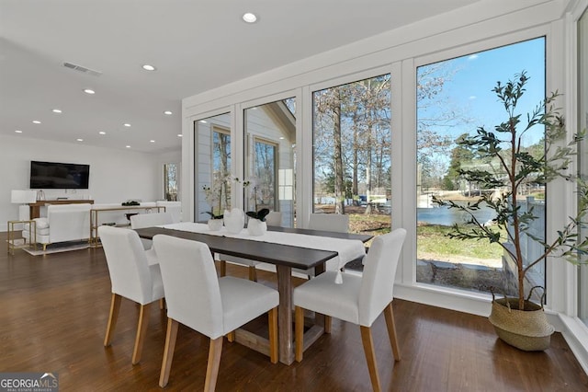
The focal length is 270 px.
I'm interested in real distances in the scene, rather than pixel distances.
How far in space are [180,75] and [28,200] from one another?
6.59 meters

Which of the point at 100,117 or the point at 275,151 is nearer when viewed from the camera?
the point at 275,151

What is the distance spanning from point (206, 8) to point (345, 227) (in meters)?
2.53

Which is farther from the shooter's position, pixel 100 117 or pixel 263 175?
pixel 100 117

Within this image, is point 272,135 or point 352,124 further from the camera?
point 272,135

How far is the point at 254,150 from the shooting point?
429 centimetres

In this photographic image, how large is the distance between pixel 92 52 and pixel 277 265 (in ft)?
11.8

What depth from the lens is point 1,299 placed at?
2.86m

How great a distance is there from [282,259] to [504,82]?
2.65m

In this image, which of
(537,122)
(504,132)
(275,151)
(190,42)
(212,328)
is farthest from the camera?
(275,151)

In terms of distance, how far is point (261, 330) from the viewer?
225 cm

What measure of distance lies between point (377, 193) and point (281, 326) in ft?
6.30

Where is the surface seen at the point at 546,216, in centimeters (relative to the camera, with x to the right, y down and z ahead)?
(215, 18, 227)

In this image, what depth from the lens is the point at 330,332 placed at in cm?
222

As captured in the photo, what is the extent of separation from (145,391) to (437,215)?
2840 mm

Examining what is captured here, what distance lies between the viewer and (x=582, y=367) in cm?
175

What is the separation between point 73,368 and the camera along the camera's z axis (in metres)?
1.76

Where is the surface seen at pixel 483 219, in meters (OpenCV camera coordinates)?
(1.83, 0.23, 2.58)

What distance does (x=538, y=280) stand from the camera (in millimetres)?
2389

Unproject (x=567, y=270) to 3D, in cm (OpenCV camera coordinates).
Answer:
(221, 60, 215)

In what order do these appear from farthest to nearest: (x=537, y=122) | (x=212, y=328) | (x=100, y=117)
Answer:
(x=100, y=117) → (x=537, y=122) → (x=212, y=328)

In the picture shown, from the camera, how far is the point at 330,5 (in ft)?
8.27

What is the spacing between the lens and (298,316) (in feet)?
6.01
